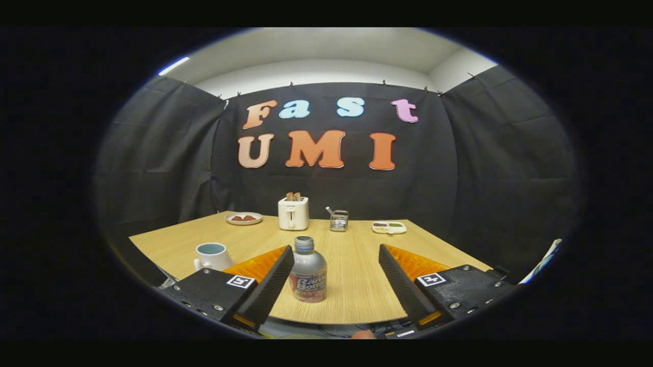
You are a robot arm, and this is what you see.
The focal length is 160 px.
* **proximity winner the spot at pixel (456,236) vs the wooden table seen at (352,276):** The wooden table seen at (352,276)
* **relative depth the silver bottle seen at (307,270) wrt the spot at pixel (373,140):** -76 cm
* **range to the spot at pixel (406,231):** 74 cm
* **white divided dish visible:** 1
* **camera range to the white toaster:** 78 cm
